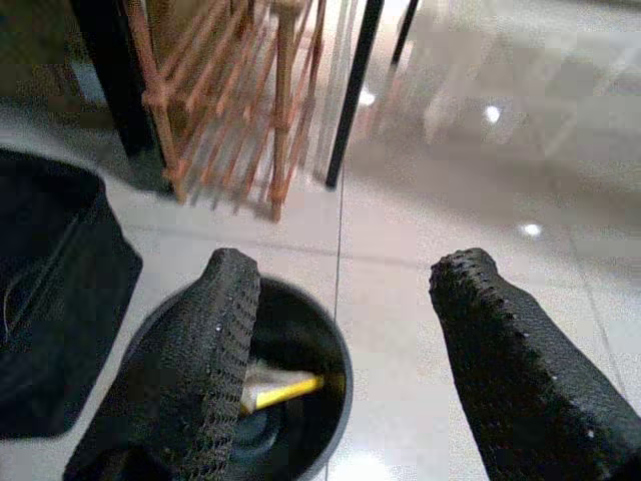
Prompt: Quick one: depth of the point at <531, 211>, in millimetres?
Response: 939

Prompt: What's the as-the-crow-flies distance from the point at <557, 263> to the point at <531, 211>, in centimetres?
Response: 13.4

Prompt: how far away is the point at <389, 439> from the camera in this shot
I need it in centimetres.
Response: 64.3

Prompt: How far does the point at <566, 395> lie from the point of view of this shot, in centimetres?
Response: 5.6

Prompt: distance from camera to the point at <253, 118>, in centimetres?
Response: 95.0

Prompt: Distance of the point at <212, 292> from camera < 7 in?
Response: yes

